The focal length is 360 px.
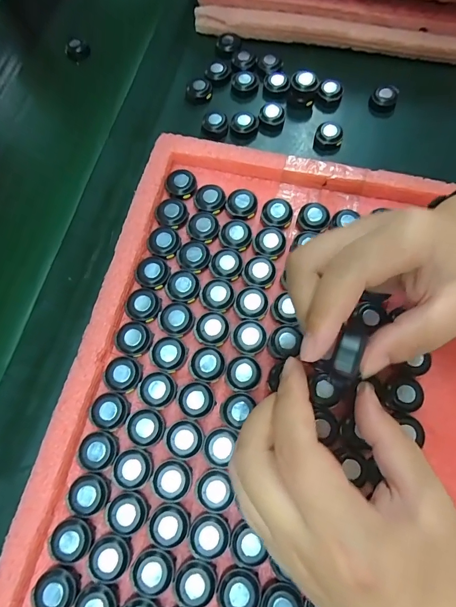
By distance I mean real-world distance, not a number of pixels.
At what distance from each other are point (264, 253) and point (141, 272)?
0.364 ft

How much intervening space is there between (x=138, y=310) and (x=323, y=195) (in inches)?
8.29

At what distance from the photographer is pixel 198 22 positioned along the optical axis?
0.443 meters

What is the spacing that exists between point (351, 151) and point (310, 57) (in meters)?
0.131

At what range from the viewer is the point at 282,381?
163 millimetres

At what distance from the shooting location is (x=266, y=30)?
433 mm

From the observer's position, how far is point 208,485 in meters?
0.265

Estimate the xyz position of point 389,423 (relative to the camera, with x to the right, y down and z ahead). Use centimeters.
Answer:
(7.7, 5.7, 16.8)

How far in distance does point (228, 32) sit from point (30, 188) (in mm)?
859

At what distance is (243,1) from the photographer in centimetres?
42.0

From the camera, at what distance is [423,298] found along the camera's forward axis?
0.578 ft

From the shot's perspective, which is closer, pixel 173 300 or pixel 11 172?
pixel 173 300

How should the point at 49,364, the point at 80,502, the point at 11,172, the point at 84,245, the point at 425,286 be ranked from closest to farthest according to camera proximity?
the point at 425,286 < the point at 80,502 < the point at 49,364 < the point at 84,245 < the point at 11,172

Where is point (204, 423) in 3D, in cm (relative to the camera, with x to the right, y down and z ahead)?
(-1.9, 9.8, 29.0)

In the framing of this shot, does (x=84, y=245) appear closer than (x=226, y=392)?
No

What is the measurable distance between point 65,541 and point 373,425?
232mm

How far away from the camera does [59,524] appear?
0.263 m

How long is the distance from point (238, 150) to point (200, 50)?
19.5 cm

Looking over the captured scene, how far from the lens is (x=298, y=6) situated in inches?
16.30

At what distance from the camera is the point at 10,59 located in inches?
31.47

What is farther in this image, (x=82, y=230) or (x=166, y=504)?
(x=82, y=230)

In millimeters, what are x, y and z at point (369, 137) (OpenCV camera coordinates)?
(192, -225, 485)

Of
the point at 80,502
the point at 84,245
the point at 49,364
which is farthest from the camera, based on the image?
the point at 84,245
